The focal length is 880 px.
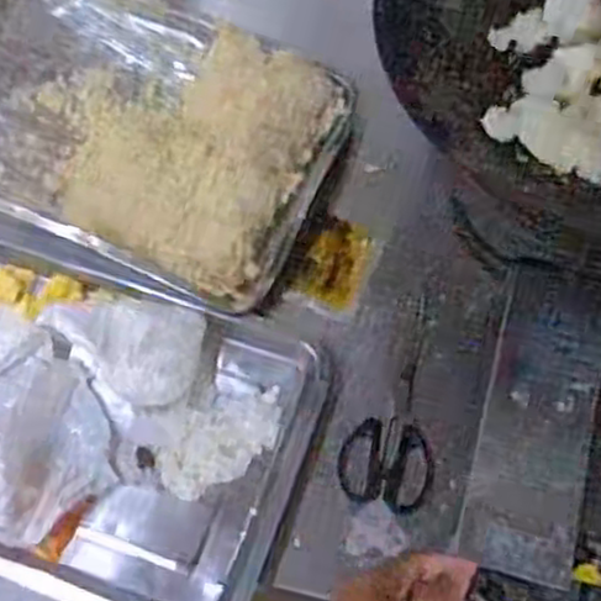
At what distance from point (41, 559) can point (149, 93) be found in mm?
443

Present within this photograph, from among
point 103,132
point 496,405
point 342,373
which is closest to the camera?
point 496,405

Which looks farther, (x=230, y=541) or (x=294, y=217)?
(x=294, y=217)

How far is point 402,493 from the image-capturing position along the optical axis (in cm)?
71.0

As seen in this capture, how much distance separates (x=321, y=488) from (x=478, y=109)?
32.7 centimetres

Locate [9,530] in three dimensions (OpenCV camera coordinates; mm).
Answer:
(-223, 176, 683)

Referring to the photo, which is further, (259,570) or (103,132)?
(103,132)

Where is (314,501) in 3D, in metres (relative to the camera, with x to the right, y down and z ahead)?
(0.011, 0.161, 0.703)

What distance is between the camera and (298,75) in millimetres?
848

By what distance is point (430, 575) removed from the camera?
542mm

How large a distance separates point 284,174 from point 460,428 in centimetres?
27.9

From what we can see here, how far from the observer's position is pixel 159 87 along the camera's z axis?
863 mm

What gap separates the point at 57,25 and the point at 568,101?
0.527 m

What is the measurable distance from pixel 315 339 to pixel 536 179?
0.759 ft

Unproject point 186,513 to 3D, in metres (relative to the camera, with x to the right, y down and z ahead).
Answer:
(-0.089, 0.168, 0.697)

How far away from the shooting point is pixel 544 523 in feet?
2.077

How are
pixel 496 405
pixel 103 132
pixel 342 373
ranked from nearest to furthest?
pixel 496 405 → pixel 342 373 → pixel 103 132

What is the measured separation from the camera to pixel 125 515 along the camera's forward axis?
0.698 m

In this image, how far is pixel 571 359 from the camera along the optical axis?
0.664 metres

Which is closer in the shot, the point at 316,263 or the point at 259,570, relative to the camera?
the point at 259,570

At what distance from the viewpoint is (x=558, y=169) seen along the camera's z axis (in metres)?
0.676

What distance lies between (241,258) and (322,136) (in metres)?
0.151

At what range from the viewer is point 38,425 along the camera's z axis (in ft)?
2.332
